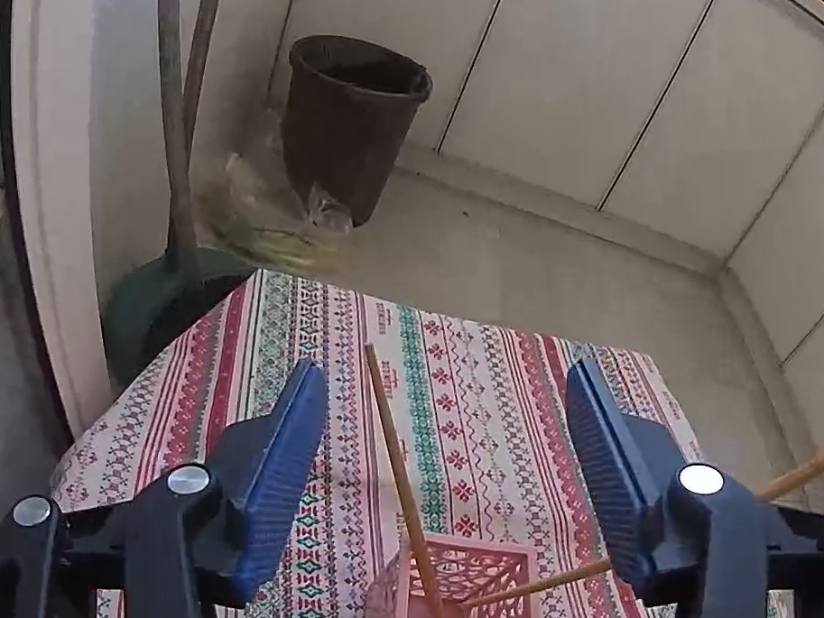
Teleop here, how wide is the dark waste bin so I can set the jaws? I'd estimate 209 millimeters.
